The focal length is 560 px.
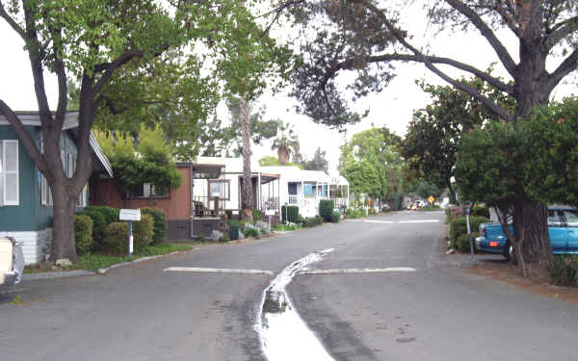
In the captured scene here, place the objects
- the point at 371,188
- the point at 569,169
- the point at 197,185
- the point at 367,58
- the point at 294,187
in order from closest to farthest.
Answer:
the point at 569,169
the point at 367,58
the point at 197,185
the point at 294,187
the point at 371,188

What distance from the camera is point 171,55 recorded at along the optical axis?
58.7 feet

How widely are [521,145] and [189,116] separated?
1033 centimetres

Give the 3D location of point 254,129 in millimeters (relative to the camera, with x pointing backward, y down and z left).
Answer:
(-53906, -4888, 3274)

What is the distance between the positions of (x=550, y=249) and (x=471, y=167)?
3121 mm

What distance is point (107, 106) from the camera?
17.3 metres

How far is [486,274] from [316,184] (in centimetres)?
3352

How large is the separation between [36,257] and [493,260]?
1234cm

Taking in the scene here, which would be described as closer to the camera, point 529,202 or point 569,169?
point 569,169

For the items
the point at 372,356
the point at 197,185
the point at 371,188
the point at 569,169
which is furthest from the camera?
the point at 371,188

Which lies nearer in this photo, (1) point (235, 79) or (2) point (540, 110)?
(2) point (540, 110)

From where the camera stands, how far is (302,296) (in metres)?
10.7

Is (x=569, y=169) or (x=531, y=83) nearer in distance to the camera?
(x=569, y=169)

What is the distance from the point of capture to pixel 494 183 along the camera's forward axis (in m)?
11.9

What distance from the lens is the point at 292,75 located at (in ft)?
52.4

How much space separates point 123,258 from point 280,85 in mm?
6698

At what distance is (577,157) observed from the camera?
9.66 meters

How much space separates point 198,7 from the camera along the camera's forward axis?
12.7 metres

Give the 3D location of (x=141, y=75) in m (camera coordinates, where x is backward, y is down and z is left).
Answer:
(-17.06, -3.18, 4.48)

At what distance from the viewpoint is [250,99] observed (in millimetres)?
15680

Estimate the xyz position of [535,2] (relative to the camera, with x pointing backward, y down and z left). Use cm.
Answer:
(-1096, -347, -479)

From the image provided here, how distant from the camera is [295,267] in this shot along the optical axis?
51.6 feet

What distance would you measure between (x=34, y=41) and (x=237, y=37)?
4.71 metres
